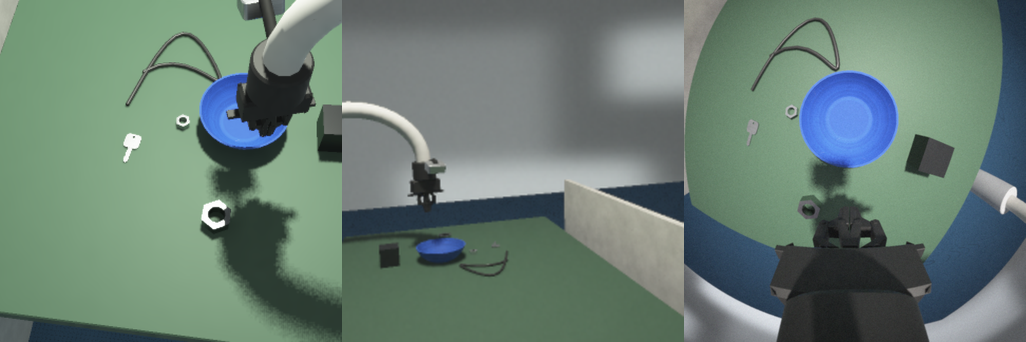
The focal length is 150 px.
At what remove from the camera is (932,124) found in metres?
0.239

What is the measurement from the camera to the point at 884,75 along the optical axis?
213 millimetres

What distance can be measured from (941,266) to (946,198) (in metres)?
1.999

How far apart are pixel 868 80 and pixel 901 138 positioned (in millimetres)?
109

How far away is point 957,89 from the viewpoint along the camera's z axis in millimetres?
217

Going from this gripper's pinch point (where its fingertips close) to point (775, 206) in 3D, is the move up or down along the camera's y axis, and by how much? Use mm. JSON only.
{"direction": "down", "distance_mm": 32}

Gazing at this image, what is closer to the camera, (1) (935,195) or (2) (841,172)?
(2) (841,172)

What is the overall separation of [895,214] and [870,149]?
0.149 metres

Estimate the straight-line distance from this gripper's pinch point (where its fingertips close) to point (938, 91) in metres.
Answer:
0.248

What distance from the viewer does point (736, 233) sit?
1.299 meters

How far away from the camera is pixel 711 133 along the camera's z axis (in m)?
0.225

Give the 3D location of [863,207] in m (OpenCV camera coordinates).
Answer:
(0.015, 0.068, 0.284)

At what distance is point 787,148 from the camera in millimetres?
245

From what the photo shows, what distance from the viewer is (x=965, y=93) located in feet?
0.719

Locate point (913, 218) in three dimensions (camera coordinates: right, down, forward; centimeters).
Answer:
(12.4, 9.9, 29.7)

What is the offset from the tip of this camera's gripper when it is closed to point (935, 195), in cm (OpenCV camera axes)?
(17.0, 0.8, 13.4)

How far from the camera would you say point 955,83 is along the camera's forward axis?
0.213 metres

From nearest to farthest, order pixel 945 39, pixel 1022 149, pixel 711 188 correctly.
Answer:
pixel 945 39, pixel 711 188, pixel 1022 149

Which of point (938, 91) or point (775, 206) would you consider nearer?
point (938, 91)

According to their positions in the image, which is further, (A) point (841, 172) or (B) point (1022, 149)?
(B) point (1022, 149)

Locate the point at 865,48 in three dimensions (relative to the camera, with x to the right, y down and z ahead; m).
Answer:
(0.017, -0.200, 0.197)

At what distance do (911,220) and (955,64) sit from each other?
33.2 cm

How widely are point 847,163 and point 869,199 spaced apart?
0.311 feet

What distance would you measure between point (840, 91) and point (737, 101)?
0.666ft

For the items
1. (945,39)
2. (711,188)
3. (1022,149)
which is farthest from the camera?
(1022,149)

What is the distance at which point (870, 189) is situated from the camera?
0.273 metres

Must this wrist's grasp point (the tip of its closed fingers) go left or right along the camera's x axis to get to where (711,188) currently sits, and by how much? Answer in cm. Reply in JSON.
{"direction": "left", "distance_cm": 34.9}
